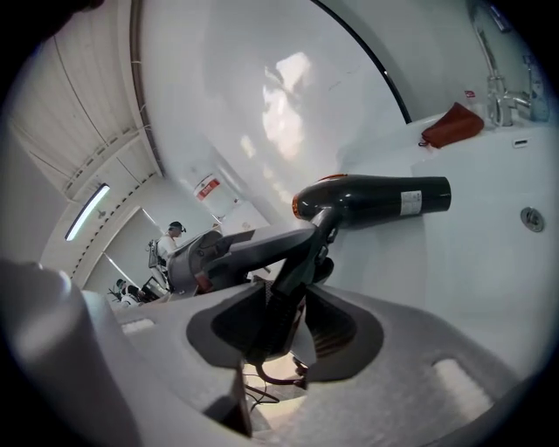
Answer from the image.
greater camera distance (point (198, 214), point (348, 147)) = point (198, 214)
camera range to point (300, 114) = 41.3 cm
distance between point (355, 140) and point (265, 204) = 82.4 cm
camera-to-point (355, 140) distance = 37.1 cm
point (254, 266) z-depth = 11.1 cm
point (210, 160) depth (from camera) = 102.9 cm
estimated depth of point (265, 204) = 108.2 cm
